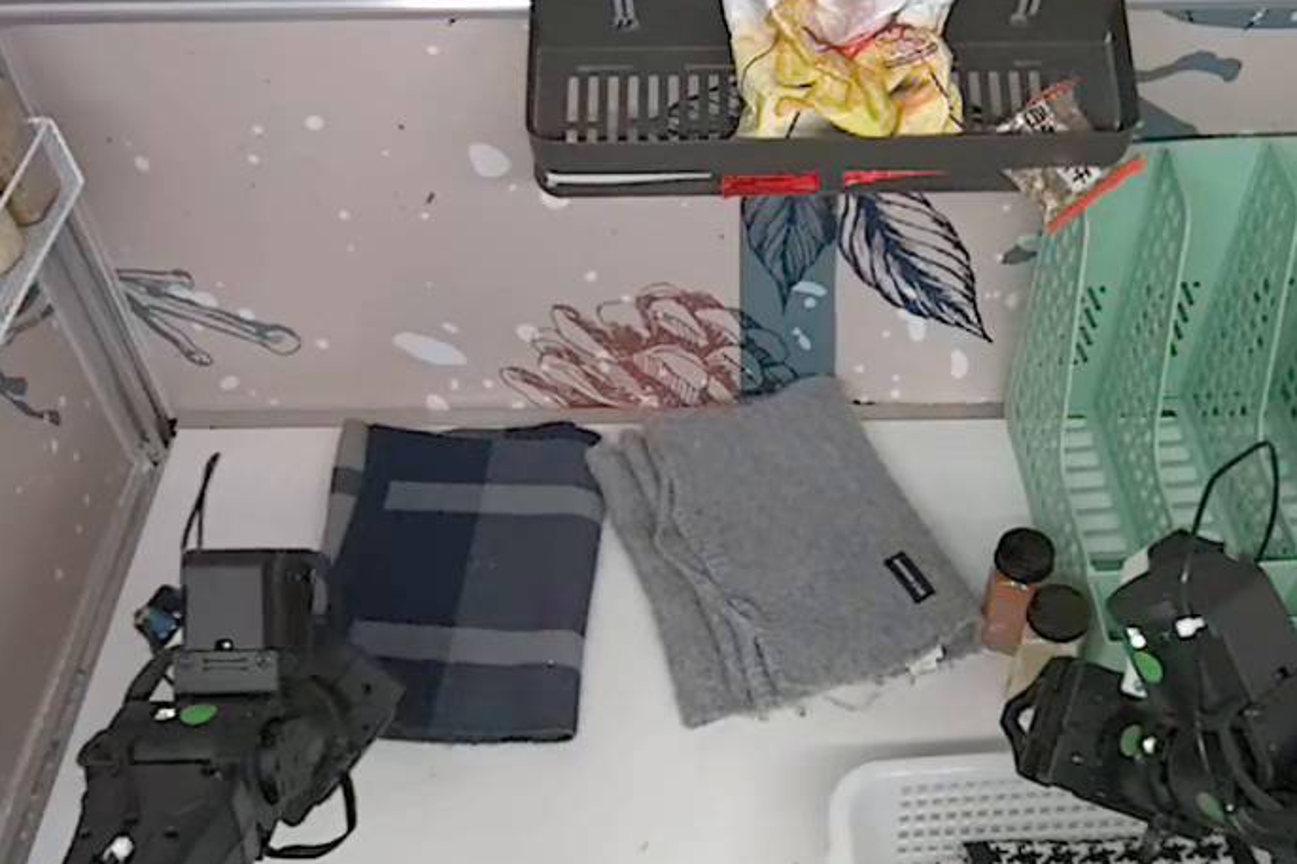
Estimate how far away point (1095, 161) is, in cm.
91.6
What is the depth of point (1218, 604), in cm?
56.6
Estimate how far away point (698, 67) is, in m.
0.957
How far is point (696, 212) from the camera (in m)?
1.152
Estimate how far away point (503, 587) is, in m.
1.100
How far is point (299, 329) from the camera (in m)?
1.229
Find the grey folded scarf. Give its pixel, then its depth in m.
(772, 549), 1.088 m
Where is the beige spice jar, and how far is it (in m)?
(1054, 624), 0.970 m
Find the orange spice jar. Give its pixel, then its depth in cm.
(1021, 560), 100.7 cm
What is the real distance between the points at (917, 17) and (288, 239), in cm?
56.8
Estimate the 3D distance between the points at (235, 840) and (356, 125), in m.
0.678
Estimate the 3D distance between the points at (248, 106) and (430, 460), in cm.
31.4
